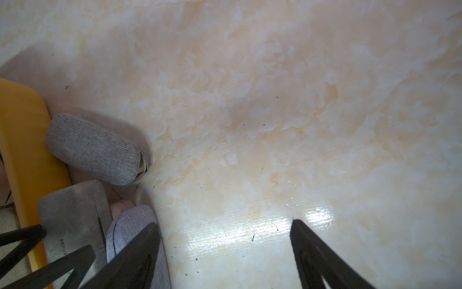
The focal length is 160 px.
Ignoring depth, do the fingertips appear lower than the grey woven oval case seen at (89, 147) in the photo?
yes
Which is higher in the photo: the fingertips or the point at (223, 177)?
the point at (223, 177)
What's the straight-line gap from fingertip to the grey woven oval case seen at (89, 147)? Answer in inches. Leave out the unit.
8.7
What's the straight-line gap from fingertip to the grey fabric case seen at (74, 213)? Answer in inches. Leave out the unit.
7.8
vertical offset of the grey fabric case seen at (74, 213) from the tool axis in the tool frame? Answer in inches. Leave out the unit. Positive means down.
2.5
